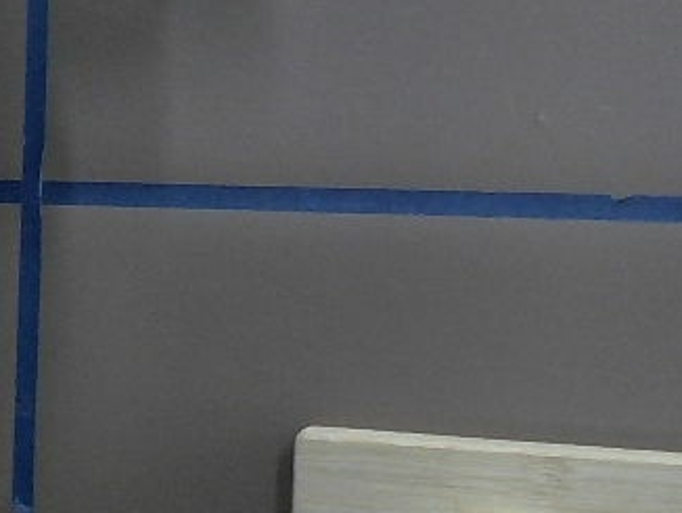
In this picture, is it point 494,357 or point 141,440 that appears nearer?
point 494,357

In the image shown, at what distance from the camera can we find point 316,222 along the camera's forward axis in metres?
0.381

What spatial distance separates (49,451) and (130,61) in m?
0.164

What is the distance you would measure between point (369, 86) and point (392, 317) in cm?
8.9

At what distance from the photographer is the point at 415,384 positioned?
37.2 centimetres

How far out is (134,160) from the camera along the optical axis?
1.298ft

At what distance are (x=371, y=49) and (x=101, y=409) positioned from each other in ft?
0.594

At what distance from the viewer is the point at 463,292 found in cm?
36.9

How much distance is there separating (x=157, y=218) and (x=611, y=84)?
18.3cm

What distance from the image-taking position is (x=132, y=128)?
0.396 meters

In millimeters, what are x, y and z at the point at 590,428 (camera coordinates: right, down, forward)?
(92, 63, 359)

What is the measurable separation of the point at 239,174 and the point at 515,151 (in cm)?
10.8

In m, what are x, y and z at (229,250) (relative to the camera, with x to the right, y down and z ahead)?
(-0.045, -0.002, 0.387)

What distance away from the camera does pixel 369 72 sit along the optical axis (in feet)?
1.238

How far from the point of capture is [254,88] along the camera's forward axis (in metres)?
0.386

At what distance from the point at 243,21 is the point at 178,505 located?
195mm

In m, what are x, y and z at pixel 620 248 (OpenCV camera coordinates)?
(0.102, -0.003, 0.359)

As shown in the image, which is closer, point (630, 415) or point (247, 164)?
point (630, 415)

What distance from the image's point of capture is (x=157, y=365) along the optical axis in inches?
15.43

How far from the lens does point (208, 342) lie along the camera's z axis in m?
0.388
